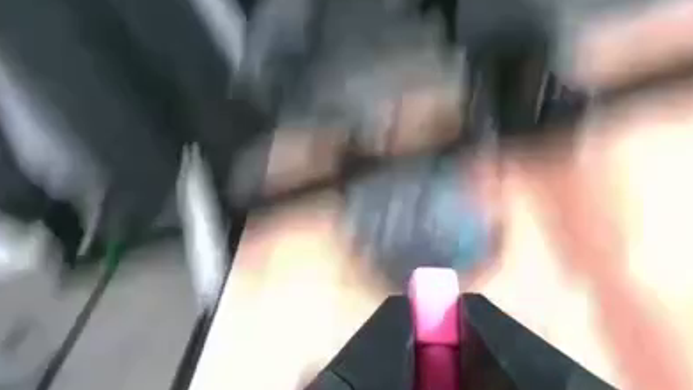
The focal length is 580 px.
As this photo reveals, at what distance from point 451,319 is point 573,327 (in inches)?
15.30

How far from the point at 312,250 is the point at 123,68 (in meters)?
0.278

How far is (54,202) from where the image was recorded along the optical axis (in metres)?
0.752

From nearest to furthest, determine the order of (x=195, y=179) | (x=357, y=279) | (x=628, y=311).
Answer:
(x=628, y=311)
(x=357, y=279)
(x=195, y=179)

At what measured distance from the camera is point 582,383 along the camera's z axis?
66mm

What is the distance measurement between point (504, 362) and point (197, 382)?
1.776ft

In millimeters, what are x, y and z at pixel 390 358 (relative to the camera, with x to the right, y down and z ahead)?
(6, 22, 76)

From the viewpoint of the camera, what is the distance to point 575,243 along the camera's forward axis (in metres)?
0.519

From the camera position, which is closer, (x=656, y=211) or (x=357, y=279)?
(x=656, y=211)

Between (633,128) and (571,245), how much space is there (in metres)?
0.205

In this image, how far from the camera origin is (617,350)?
0.407 meters

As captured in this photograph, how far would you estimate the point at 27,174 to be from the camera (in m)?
0.727

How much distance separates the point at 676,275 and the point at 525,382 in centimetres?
44.9

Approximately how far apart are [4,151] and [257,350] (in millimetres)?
402

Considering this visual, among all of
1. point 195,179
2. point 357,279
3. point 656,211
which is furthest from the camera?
point 195,179

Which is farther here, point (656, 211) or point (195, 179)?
point (195, 179)

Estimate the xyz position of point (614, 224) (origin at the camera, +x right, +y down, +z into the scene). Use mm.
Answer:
(251, 27, 519)

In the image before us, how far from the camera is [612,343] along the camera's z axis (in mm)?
415

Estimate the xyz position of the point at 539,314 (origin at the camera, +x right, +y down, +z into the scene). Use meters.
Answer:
(0.162, 0.100, 0.465)

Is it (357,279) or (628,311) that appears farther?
(357,279)

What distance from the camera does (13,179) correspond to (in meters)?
0.715

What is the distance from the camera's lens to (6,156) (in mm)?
708

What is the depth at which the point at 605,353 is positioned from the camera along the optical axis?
0.410 m
